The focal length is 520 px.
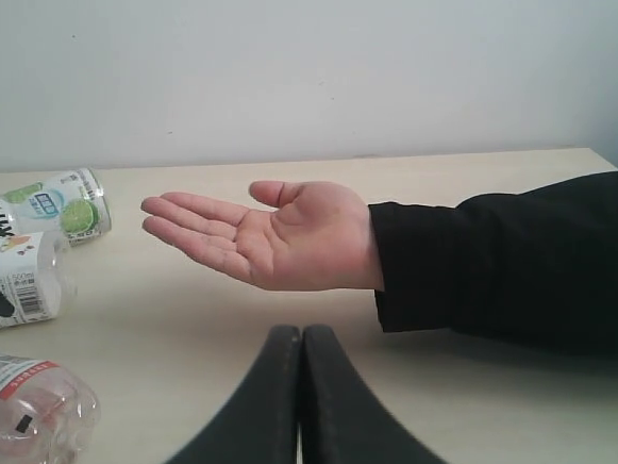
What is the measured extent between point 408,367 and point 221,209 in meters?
0.176

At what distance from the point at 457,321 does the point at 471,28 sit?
44.1 cm

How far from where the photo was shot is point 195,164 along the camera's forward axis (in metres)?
0.697

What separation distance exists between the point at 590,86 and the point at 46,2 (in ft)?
2.198

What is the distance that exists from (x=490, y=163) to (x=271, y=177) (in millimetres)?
280

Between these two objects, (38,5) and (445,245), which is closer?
(445,245)

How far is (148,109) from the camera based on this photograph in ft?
2.122

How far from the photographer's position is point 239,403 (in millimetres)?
84

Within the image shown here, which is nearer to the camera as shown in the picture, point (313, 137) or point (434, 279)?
point (434, 279)

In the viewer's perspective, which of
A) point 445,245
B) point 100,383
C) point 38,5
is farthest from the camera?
point 38,5

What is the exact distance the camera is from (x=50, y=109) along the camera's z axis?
0.633 metres

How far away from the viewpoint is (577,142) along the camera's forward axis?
2.441 ft

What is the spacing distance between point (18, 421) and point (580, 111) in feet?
2.380

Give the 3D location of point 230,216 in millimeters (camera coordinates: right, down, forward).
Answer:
(-53, -10, 352)

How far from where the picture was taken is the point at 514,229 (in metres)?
0.309

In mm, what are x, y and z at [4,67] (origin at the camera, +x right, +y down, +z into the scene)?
(-351, -190, 599)

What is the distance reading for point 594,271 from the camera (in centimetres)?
29.9

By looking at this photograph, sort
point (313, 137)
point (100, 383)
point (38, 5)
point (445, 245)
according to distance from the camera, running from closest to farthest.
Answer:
point (445, 245), point (100, 383), point (38, 5), point (313, 137)

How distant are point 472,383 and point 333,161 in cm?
37.9

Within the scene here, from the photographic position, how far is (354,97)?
0.667 m

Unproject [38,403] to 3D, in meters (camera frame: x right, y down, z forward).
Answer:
(-0.151, 0.096, 0.296)

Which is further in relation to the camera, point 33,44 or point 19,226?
point 33,44

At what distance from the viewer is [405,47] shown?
637 mm
